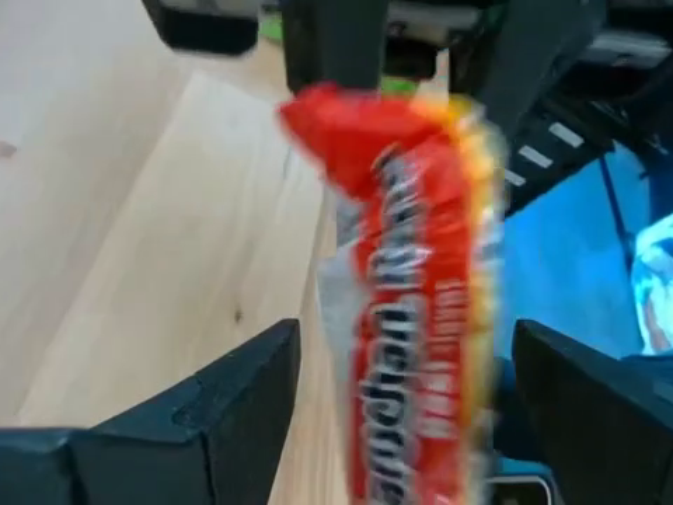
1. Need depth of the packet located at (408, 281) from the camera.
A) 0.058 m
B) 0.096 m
B) 0.096 m
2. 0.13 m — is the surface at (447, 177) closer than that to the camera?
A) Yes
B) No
A) Yes
